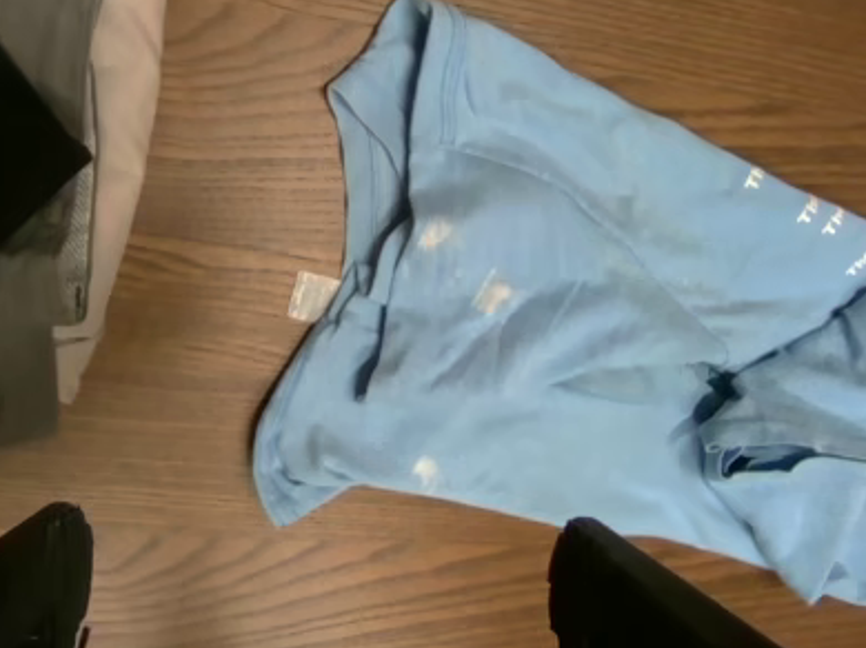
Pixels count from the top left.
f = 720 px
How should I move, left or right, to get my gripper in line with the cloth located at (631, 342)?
Right

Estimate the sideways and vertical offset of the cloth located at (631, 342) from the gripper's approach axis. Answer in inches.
Right: 6.7 inches; down: 5.2 inches

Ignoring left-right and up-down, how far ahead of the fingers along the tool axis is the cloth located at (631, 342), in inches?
10.9 inches

